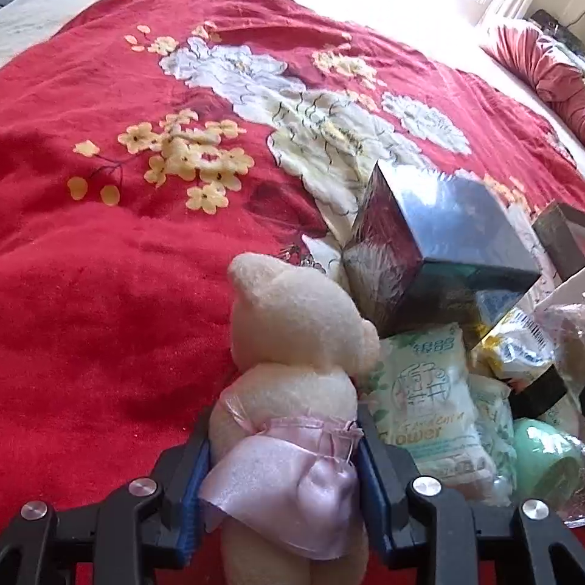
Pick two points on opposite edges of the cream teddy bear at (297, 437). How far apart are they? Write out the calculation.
Physical span ≈ 3.9 cm
Edge pixels: (209, 433), (355, 441)
Span in the image = √((355 − 209)² + (441 − 433)²) = 146 px
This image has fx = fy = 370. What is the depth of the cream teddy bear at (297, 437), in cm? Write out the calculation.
Distance from the camera = focal length × physical span / span in the image = 370 × 3.9 / 146 = 9.9 cm
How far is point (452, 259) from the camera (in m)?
0.141
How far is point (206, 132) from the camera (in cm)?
22.8
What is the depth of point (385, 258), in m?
0.169
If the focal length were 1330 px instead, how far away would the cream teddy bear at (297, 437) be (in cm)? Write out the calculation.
Distance from the camera = focal length × physical span / span in the image = 1330 × 3.9 / 146 = 35.5 cm
